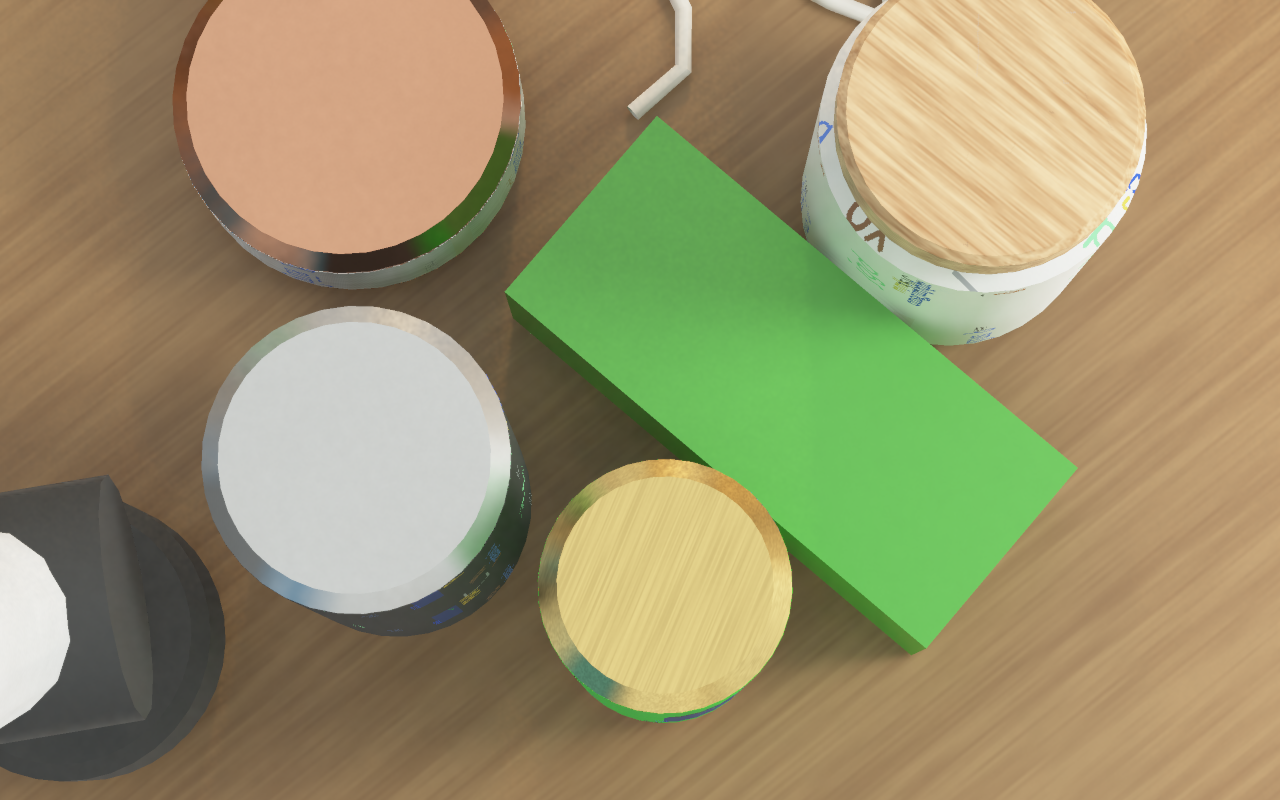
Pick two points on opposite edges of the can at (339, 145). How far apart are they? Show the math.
Actual size ≈ 8.3 cm
Opposite edges: (178, 145), (522, 145)
Size in the image = 522 − 178 = 344 px
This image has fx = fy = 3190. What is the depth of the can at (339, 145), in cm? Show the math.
Distance from the camera = focal length × actual size / size in the image = 3190 × 8.3 / 344 = 77.0 cm
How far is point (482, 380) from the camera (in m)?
0.681
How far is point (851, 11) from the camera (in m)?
0.808
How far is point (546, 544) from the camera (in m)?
0.666
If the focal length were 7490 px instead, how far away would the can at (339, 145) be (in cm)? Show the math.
Distance from the camera = focal length × actual size / size in the image = 7490 × 8.3 / 344 = 180.7 cm
